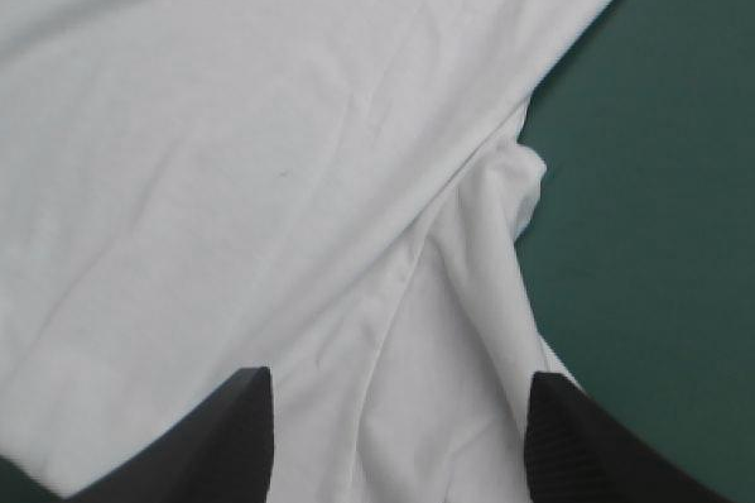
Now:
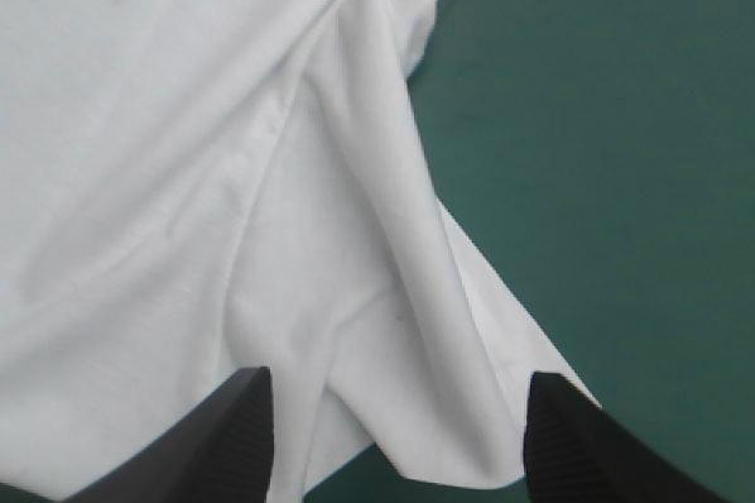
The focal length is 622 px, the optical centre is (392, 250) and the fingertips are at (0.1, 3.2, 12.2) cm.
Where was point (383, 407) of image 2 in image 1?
out of view
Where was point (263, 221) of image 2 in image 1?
[393, 354]
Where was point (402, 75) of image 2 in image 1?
[511, 240]
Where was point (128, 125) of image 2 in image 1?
[288, 271]
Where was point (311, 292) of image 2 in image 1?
[432, 418]
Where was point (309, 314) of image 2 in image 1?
[431, 438]
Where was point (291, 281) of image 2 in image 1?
[415, 407]
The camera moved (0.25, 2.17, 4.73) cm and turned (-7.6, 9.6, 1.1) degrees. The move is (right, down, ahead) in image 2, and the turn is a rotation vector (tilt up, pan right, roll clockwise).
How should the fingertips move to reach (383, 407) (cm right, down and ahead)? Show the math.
Match in image 1: out of view, so can't triangulate
Estimated depth ≈ 23.7 cm
Right of the camera = (x − centre x) × depth ÷ focal length = (383 − 392) × 23.7 ÷ 622 = -0.3 cm
Down from the camera = (y − centre y) × depth ÷ focal length = (407 − 250) × 23.7 ÷ 622 = 6.0 cm
From the fingertips = (right, down, depth) − fingertips = (-0.3, 6.0, 23.7) − (0.1, 3.2, 12.2) = (-0.4, 2.8, 11.5) cm
Between the fingers? no
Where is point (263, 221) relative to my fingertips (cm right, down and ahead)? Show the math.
Match in image 1: (393, 354)
Lens distortion: small
Without the rotation = (393, 354) rotated by (7.6, -9.6, -1.1) degrees = (290, 272)
Disparity in y = 272 − 221 = 51 px
Pixels from centre = 272 − 250 = 22 px
Depth = (focal length × move down − pixels from centre × move ahead) ÷ disparity = (622 × 2.17 − 22 × 4.73) ÷ 51 = (1349.74 − 104.06) ÷ 51 = 1245.68 ÷ 51 = 24.4 cm
Right of the camera = (x − centre x) × depth ÷ focal length = (263 − 392) × 24.4 ÷ 622 = -5.1 cm
Down from the camera = (y − centre y) × depth ÷ focal length = (221 − 250) × 24.4 ÷ 622 = -1.1 cm
From the fingertips = (right, down, depth) − fingertips = (-5.1, -1.1, 24.4) − (0.1, 3.2, 12.2) = (-5.2, -4.3, 12.2) cm
Between the fingers? no
